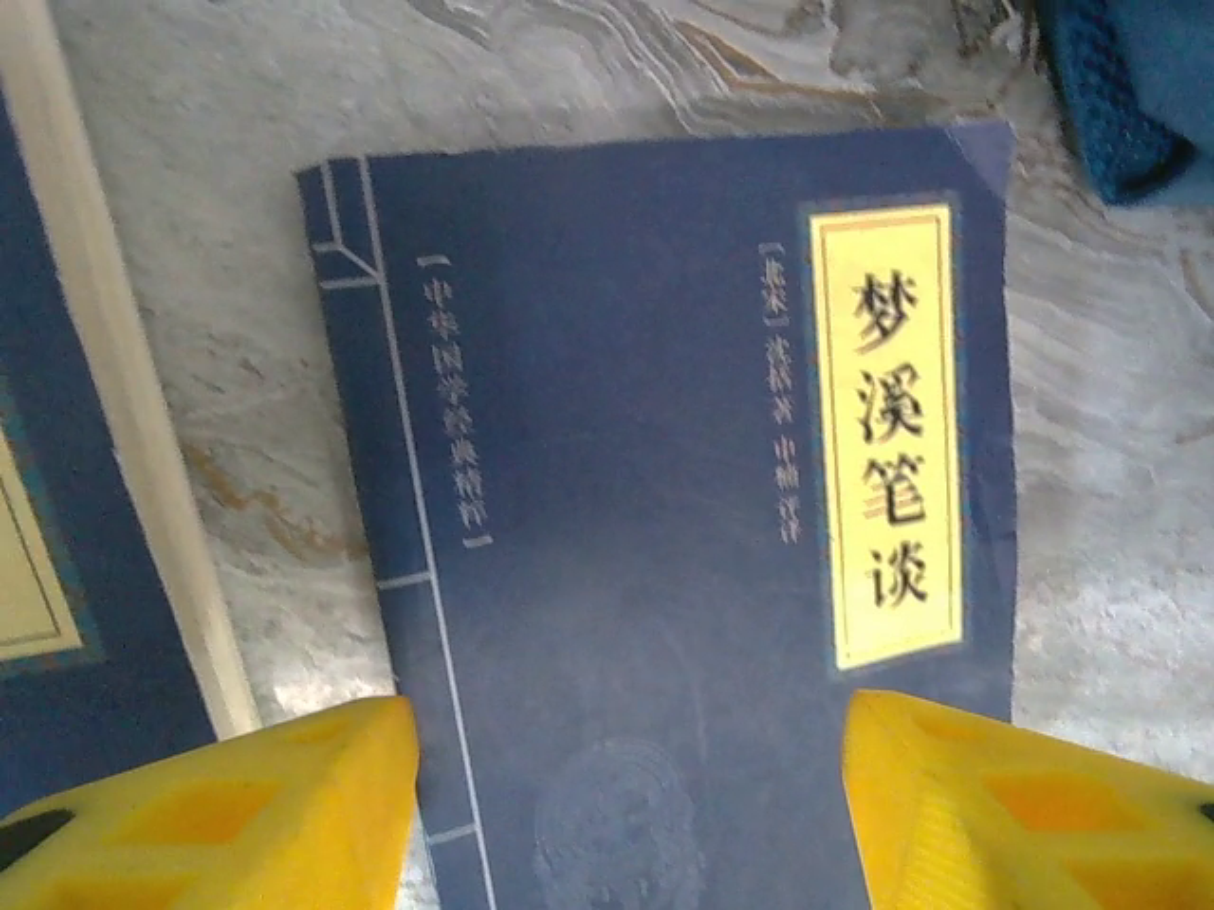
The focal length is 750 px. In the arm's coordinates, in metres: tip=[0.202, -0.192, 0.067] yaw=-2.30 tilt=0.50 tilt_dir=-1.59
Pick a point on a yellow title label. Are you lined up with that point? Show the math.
Yellow title label: at (890, 436)
Spot straight below the gripper: (533, 623)
Error right in the picture ≈ 0.073 m
Error up in the picture ≈ 0.031 m
Picture right, in the arm's axes = (cos(yaw), sin(yaw)) = (cos(-2.30), sin(-2.30)) = (-0.666, -0.746)
Picture up, in the arm's axes = (-sin(yaw), cos(yaw)) = (0.746, -0.666)
Move = error right × picture right + error up × picture up = 0.073 × (-0.666, -0.746) + 0.031 × (0.746, -0.666) = (-0.025, -0.075) m
Target = tip + move = (0.202, -0.192) + (-0.025, -0.075) = (0.177, -0.267) m
Distance to move = √((-0.025)² + (-0.075)²) = 0.079 m
Lined up (within 0.02 m)? 0.079 ≥ 0.02, so no
